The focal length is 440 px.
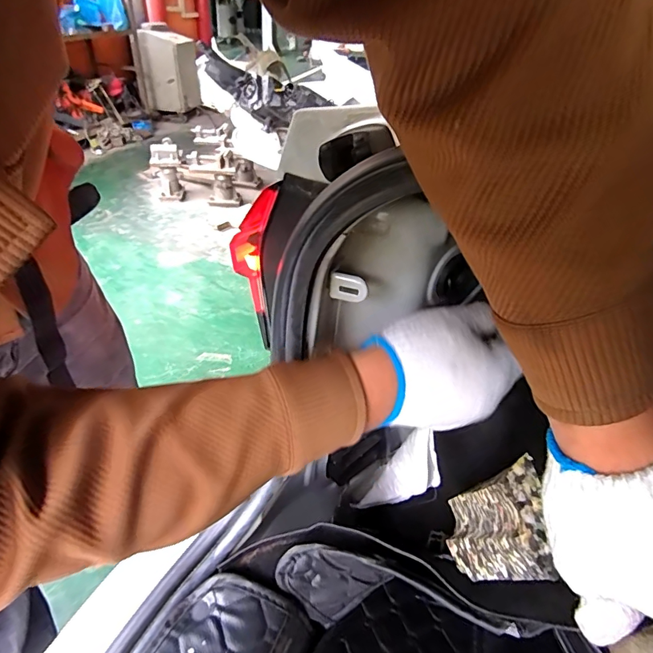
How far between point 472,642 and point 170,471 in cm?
44.2

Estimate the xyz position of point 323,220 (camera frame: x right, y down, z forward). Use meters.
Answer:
(-0.002, -0.067, 0.279)

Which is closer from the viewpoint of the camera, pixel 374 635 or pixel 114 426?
pixel 114 426

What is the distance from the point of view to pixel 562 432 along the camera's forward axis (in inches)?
8.40

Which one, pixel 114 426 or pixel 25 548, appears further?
pixel 114 426

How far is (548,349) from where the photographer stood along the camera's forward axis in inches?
7.55

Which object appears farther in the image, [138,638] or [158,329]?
[158,329]

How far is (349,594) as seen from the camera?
41.6cm

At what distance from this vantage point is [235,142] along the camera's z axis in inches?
87.54

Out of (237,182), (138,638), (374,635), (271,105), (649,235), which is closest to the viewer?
(649,235)

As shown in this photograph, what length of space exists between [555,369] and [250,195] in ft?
8.533

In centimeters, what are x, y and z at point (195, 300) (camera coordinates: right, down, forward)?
(-54.4, -11.0, 182.5)

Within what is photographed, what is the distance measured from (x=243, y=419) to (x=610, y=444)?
0.616 ft

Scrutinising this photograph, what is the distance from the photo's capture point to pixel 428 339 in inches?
11.91

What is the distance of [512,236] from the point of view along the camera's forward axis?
18.5 centimetres

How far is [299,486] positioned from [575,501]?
39.4cm

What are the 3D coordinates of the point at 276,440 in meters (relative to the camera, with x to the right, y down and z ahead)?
(-0.030, 0.068, 0.264)

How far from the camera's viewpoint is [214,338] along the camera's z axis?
1.711 meters

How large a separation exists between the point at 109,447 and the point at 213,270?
182.5cm

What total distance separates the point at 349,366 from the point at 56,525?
0.581 feet

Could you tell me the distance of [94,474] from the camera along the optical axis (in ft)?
0.753

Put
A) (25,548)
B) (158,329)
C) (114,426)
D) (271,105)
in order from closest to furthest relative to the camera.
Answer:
(25,548) < (114,426) < (158,329) < (271,105)

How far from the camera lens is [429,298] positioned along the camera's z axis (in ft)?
1.301
